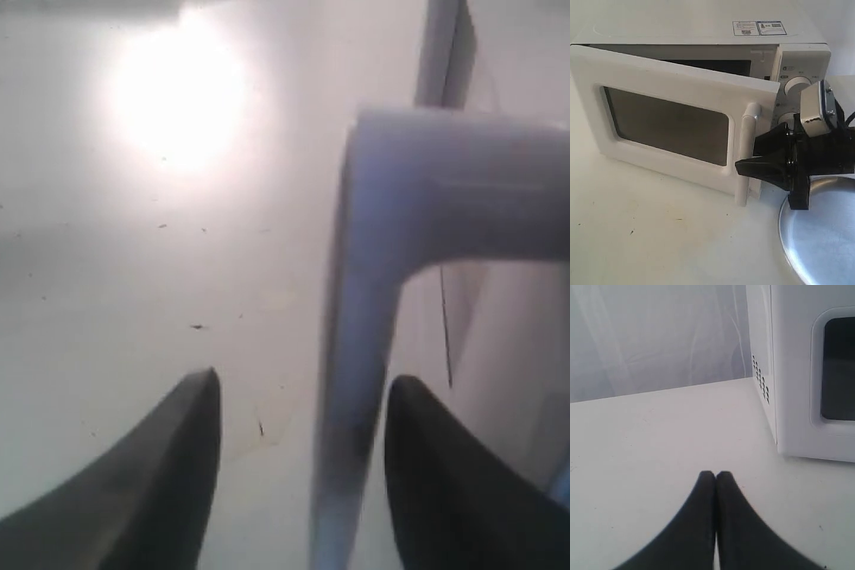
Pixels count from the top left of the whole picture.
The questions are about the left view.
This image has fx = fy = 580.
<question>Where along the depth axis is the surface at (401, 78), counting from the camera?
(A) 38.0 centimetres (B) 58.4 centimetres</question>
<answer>(B) 58.4 centimetres</answer>
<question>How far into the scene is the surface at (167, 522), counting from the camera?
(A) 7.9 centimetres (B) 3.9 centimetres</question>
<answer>(A) 7.9 centimetres</answer>
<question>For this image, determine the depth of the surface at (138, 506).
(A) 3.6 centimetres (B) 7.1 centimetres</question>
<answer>(B) 7.1 centimetres</answer>
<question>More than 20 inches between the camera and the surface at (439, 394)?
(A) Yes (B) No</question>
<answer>(B) No</answer>
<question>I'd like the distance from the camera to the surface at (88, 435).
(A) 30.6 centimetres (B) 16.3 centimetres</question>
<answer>(A) 30.6 centimetres</answer>
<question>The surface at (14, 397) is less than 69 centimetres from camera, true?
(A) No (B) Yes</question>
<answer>(B) Yes</answer>
